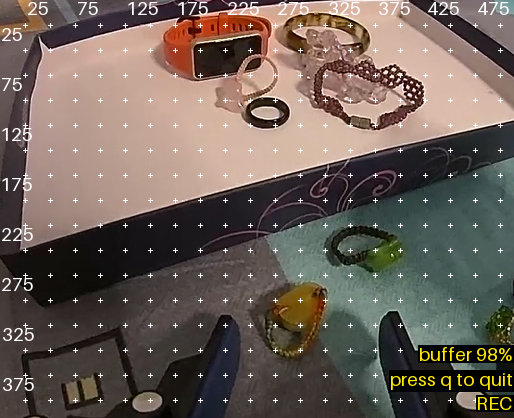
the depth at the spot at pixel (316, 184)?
141 mm
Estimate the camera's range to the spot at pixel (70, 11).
290 mm
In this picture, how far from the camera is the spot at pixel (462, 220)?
162 mm
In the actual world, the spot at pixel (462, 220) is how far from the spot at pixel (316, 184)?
73 mm
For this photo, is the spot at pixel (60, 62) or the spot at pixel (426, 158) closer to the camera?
The spot at pixel (426, 158)
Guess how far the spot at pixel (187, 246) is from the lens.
140 mm
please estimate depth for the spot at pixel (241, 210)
137 mm
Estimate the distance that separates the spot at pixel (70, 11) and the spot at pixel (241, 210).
278 mm
